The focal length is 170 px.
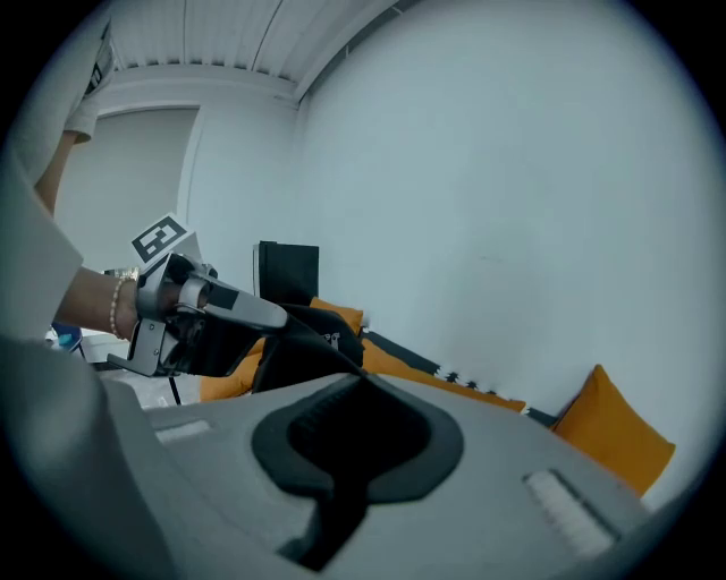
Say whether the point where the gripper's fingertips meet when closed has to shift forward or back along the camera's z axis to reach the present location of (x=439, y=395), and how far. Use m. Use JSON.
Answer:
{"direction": "back", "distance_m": 0.027}

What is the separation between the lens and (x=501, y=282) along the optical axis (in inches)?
15.20

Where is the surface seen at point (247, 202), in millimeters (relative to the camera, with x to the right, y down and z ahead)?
(-1022, -773, 1257)

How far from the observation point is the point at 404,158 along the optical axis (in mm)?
581

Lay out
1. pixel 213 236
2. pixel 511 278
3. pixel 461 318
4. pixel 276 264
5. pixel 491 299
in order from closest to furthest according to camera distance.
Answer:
pixel 511 278
pixel 491 299
pixel 461 318
pixel 276 264
pixel 213 236

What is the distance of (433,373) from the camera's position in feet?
1.697

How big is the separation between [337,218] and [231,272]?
109.6 cm

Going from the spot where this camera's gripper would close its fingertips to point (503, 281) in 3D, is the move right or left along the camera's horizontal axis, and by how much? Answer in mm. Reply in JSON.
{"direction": "right", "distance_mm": 378}

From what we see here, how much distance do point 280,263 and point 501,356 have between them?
45.09 inches

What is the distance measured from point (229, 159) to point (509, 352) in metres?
2.156

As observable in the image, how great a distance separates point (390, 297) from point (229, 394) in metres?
0.836

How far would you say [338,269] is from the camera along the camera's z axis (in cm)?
98.2

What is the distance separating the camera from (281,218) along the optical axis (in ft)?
4.825

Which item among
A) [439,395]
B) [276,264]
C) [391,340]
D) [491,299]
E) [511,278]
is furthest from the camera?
[276,264]

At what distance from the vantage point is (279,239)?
150.2 centimetres

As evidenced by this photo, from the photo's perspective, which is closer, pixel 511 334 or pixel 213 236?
pixel 511 334

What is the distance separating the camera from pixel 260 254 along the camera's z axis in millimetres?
918

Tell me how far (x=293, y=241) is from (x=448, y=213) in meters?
1.413

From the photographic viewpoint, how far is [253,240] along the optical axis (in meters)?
1.361

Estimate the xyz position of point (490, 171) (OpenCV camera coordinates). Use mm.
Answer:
(362, -336, 366)

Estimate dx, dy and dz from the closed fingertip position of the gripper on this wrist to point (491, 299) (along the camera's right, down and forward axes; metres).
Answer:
(0.360, -0.025, 0.303)

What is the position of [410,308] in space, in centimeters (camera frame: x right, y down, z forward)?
(17.4, 7.3, 62.8)

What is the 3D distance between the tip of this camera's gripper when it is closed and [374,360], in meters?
0.484

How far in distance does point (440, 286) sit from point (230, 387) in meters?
0.951

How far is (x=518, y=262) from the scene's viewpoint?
13.71 inches

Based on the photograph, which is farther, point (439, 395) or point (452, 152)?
point (452, 152)

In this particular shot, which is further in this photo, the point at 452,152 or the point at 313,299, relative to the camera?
the point at 313,299
